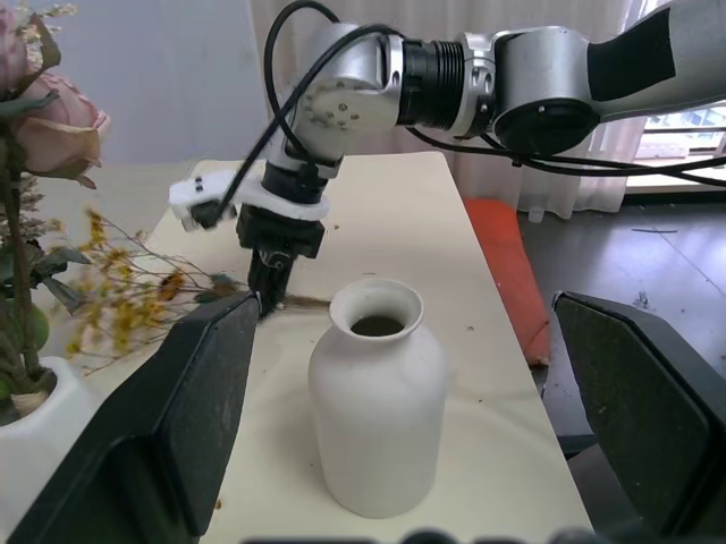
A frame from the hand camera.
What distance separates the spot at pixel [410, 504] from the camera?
Maybe 26.8 cm.
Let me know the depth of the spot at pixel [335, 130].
I'd say 31.9 cm.
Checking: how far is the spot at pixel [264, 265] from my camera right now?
37.7 cm.
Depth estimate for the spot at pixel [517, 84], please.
That's 29.1 cm.
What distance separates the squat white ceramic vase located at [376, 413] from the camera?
Maybe 21.8 cm.
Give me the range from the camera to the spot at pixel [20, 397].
Somewhere near 18.4 cm.
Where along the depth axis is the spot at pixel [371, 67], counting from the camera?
Looks like 28.3 cm.
